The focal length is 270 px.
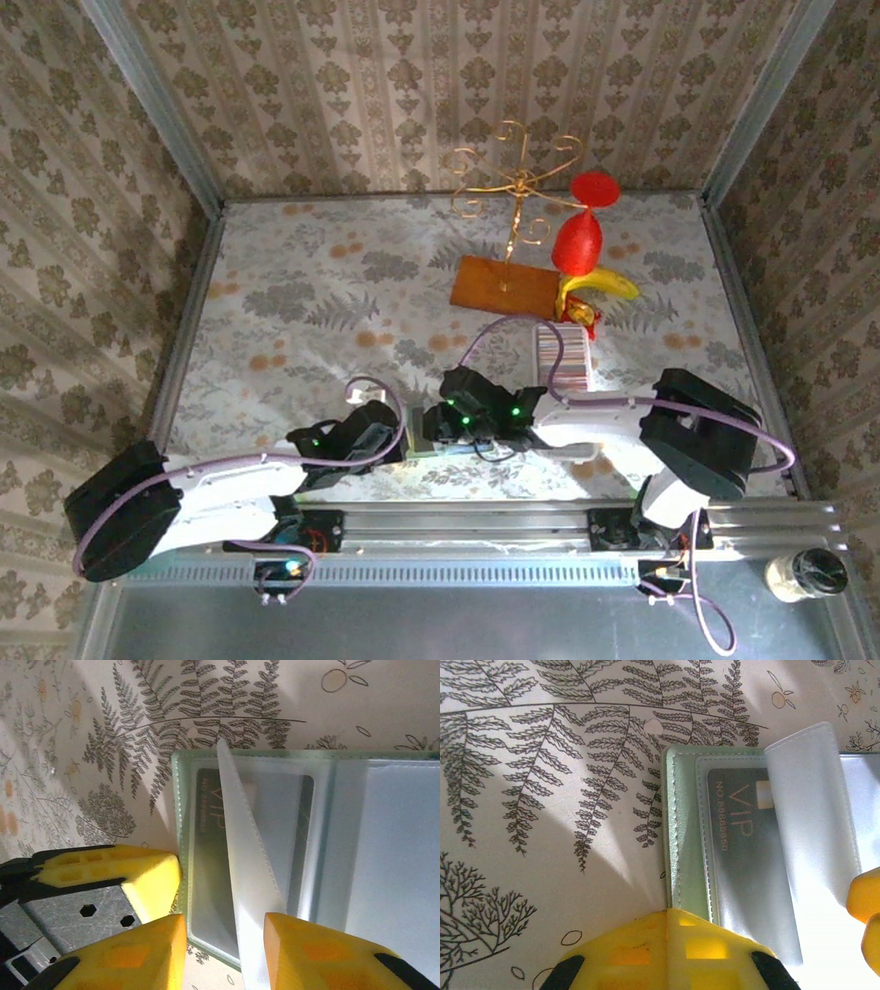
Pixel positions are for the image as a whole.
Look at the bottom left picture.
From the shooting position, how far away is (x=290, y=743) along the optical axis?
107 millimetres

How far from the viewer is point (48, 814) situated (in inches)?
9.54

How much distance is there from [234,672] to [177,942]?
110mm

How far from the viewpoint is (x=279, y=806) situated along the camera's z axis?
0.108 meters

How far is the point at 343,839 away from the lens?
0.096 m

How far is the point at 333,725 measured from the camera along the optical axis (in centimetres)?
9.7

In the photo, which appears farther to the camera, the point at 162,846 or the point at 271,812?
the point at 162,846

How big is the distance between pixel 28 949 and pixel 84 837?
117mm

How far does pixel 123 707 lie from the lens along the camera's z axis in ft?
0.536

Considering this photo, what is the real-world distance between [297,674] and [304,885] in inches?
3.22

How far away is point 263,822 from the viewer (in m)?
0.113

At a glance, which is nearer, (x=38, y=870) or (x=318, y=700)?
(x=318, y=700)

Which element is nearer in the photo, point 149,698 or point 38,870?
point 38,870

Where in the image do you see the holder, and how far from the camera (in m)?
(180, 818), 0.143 m

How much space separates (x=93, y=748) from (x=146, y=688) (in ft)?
0.215

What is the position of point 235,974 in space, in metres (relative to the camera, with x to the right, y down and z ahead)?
(0.007, 0.077, 0.138)

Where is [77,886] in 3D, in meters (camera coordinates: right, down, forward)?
(-0.058, 0.025, 0.108)

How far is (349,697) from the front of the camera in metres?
0.093
